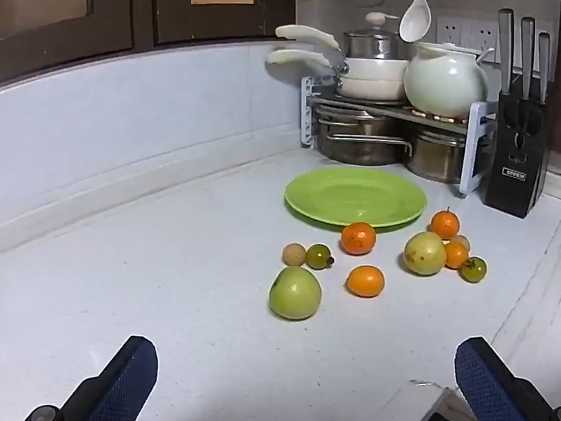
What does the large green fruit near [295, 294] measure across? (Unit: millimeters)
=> I'd put it at 47 mm.
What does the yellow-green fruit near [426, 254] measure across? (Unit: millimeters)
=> I'd put it at 49 mm.
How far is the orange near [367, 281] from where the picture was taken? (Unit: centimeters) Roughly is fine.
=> 36 cm from the camera.
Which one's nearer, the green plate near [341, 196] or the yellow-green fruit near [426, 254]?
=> Should be the yellow-green fruit.
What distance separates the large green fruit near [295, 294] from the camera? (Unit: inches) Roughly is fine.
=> Looks like 13 in.
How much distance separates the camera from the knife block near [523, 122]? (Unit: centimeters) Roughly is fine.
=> 46 cm from the camera.
